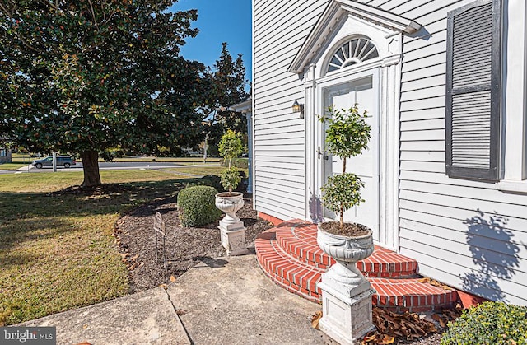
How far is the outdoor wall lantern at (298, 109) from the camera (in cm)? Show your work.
Opposite edges: (295, 99), (303, 119)
Actual span: about 36.3 cm
Span in the image = sqrt((303 - 295)^2 + (119 - 99)^2) = 22 px
Focal length: about 280 px
Distance = focal length * actual span / span in the image = 280 * 36.3 / 22 = 462.0 cm
